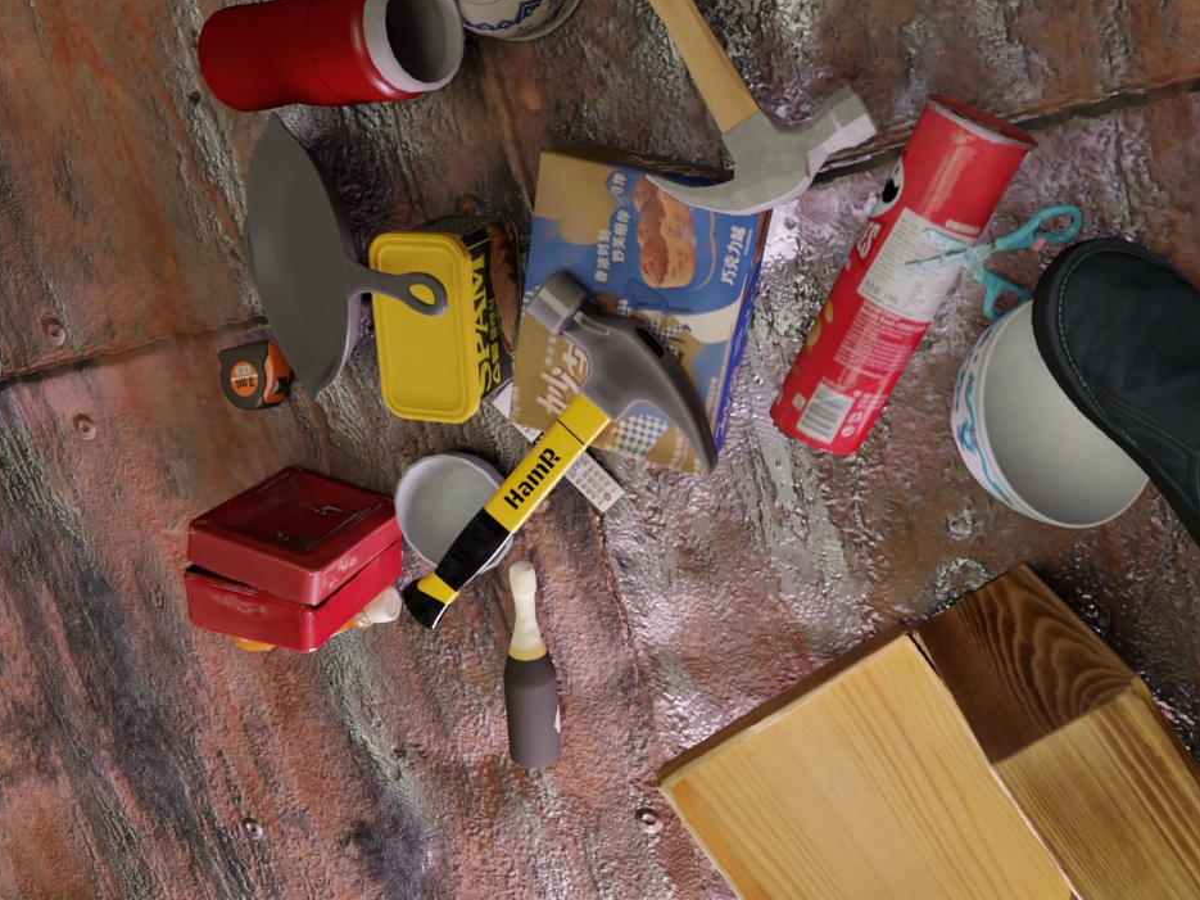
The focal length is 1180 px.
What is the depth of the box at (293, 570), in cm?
97.8
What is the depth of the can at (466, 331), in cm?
87.1
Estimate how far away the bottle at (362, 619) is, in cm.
105.5
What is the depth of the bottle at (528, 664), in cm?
99.6
